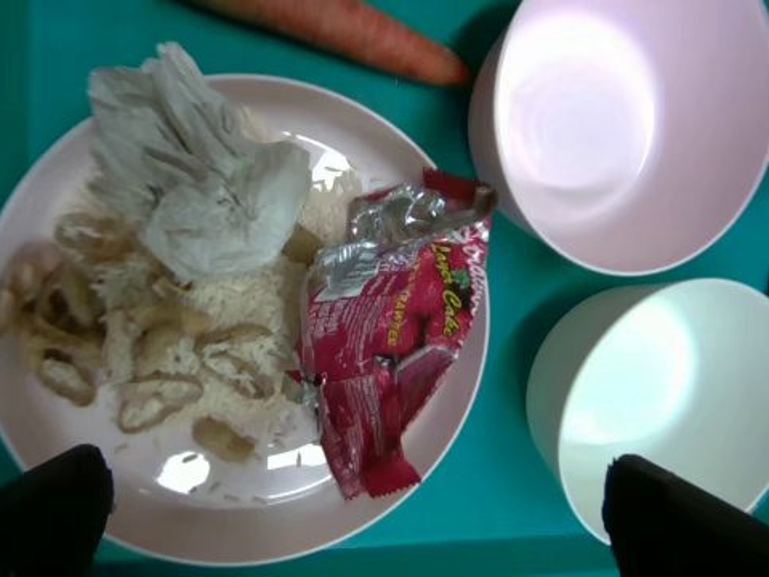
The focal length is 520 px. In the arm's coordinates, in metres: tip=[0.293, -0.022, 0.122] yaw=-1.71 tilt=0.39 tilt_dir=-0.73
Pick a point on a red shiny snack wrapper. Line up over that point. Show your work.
Red shiny snack wrapper: pixel (394, 289)
Spot straight below the gripper: (298, 349)
Gap right in the picture ≈ 0.033 m
Gap up in the picture ≈ 0.022 m
Picture right, in the arm's axes = (cos(yaw), sin(yaw)) = (cos(-1.71), sin(-1.71)) = (-0.139, -0.990)
Picture up, in the arm's axes = (-sin(yaw), cos(yaw)) = (0.990, -0.139)
Move = gap right * picture right + gap up * picture up = 0.033 * (-0.139, -0.990) + 0.022 * (0.990, -0.139) = (0.017, -0.036) m
Goal = tip + move = (0.293, -0.022) + (0.017, -0.036) = (0.310, -0.058) m
Length of the move = sqrt(0.017^2 + (-0.036)^2) = 0.040 m
Already lined up (within 0.02 m)? 0.040 >= 0.02, so no
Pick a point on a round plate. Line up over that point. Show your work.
Round plate: pixel (284, 515)
Spot straight below the gripper: (298, 349)
Gap right in the picture ≈ -0.004 m
Gap up in the picture ≈ -0.079 m
Picture right, in the arm's axes = (cos(yaw), sin(yaw)) = (cos(-1.71), sin(-1.71)) = (-0.139, -0.990)
Picture up, in the arm's axes = (-sin(yaw), cos(yaw)) = (0.990, -0.139)
Move = gap right * picture right + gap up * picture up = -0.004 * (-0.139, -0.990) + (-0.079) * (0.990, -0.139) = (-0.078, 0.015) m
Goal = tip + move = (0.293, -0.022) + (-0.078, 0.015) = (0.215, -0.007) m
Length of the move = sqrt((-0.078)^2 + 0.015^2) = 0.079 m
Already lined up (within 0.02 m)? 0.079 >= 0.02, so no
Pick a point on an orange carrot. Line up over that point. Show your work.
Orange carrot: pixel (412, 55)
Spot straight below the gripper: (298, 349)
Gap right in the picture ≈ 0.045 m
Gap up in the picture ≈ 0.106 m
Picture right, in the arm's axes = (cos(yaw), sin(yaw)) = (cos(-1.71), sin(-1.71)) = (-0.139, -0.990)
Picture up, in the arm's axes = (-sin(yaw), cos(yaw)) = (0.990, -0.139)
Move = gap right * picture right + gap up * picture up = 0.045 * (-0.139, -0.990) + 0.106 * (0.990, -0.139) = (0.099, -0.059) m
Goal = tip + move = (0.293, -0.022) + (0.099, -0.059) = (0.392, -0.081) m
Length of the move = sqrt(0.099^2 + (-0.059)^2) = 0.115 m
Already lined up (within 0.02 m)? 0.115 >= 0.02, so no
